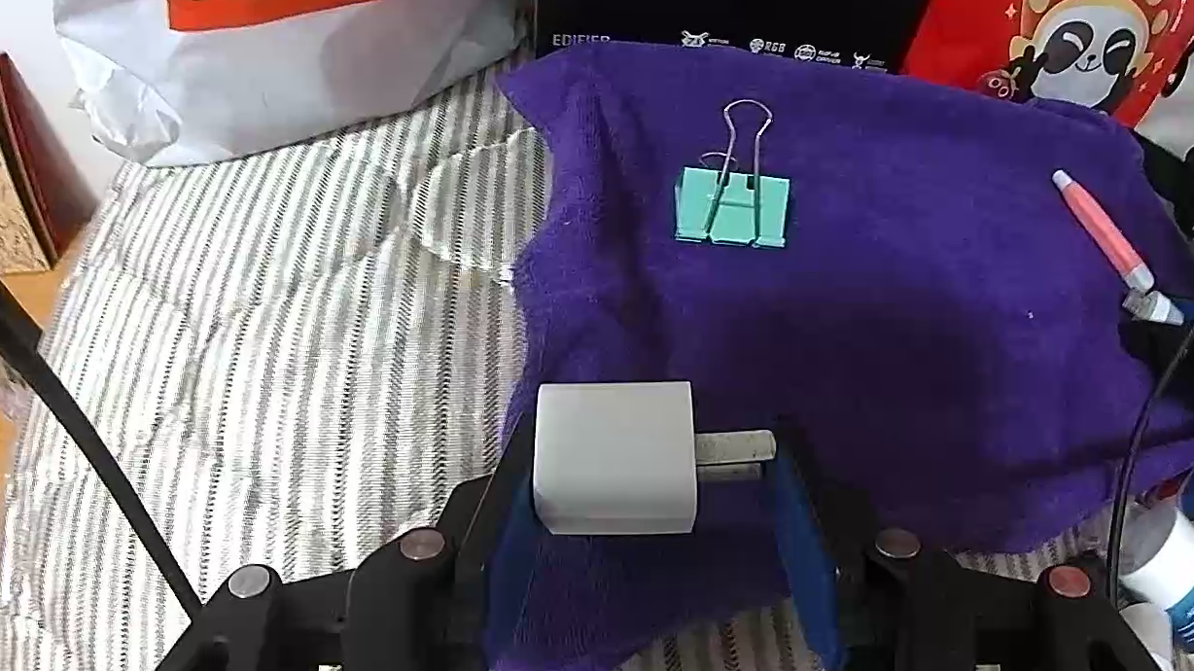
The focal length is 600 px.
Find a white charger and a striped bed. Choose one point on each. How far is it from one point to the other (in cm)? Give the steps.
White charger: at (613, 460), depth ≈ 9.8 cm
Striped bed: at (277, 342), depth ≈ 17.7 cm
Difference across the image ≈ 12.5 cm
Depth difference = 17.7 - 9.8 = 7.9 cm
Distance = √(difference across the image² + depth difference²) = √(12.5² + 7.9²) = 14.8 cm
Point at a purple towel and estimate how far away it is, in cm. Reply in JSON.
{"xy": [909, 342], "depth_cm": 21.0}
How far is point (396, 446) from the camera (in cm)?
16.5
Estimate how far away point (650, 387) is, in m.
0.106
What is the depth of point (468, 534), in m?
0.080
